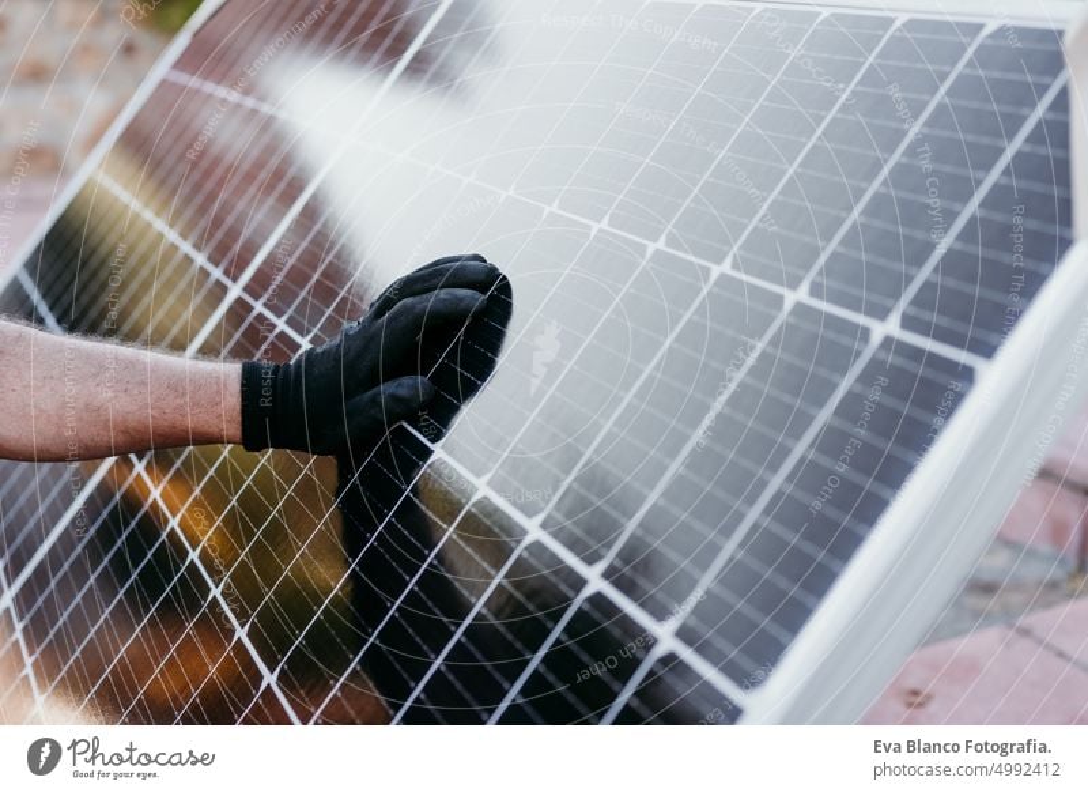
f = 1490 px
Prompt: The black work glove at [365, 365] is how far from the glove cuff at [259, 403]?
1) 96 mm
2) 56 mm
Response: 1)

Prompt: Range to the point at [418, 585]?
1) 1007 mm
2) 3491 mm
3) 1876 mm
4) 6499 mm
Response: 1)

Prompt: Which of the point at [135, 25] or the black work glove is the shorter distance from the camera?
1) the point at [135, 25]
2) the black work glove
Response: 2)

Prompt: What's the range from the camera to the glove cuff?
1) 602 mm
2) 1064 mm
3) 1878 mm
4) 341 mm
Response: 2)

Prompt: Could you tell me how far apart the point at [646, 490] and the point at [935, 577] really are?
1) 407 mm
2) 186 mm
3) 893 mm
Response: 2)

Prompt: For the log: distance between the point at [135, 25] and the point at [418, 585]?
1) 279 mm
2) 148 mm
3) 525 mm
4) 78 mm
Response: 3)

